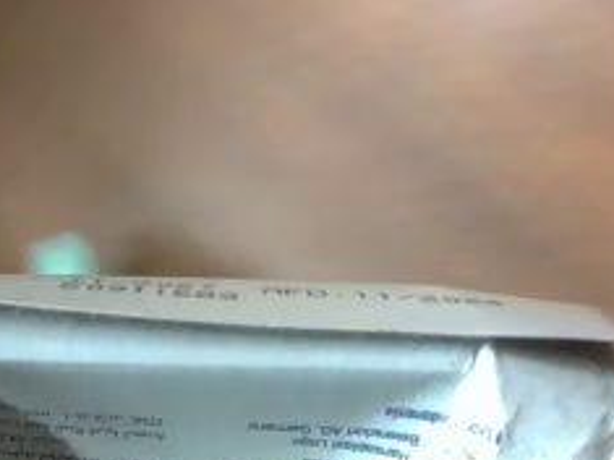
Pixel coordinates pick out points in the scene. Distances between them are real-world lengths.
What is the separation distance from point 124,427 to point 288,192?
150mm

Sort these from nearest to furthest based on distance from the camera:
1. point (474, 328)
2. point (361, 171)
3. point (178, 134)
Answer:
point (474, 328)
point (361, 171)
point (178, 134)

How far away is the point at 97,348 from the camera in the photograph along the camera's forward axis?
69 mm

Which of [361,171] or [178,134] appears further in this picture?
[178,134]

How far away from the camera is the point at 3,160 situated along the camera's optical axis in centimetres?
28.5

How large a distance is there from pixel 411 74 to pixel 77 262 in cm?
12.6

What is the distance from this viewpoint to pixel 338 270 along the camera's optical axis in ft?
0.69

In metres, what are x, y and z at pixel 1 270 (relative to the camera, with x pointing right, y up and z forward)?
(-0.107, -0.014, 0.288)

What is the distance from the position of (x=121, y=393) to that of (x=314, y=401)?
0.02 metres

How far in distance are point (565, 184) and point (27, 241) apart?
17.8 centimetres

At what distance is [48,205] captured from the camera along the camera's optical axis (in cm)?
27.2

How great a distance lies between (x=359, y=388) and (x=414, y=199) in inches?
5.29

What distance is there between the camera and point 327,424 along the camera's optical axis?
2.75 inches

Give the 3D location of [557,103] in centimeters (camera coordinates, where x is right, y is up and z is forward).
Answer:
(5.1, 2.6, 18.1)

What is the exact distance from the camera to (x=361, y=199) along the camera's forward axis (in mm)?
207

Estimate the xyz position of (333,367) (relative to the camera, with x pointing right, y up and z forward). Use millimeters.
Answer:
(2, -11, 68)

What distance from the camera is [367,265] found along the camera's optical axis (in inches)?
8.16

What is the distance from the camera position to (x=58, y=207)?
26.9cm

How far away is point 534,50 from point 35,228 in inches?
6.71

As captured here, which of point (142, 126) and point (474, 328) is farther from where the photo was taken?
point (142, 126)

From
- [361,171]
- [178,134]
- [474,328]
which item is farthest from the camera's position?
[178,134]

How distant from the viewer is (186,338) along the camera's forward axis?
0.225 feet
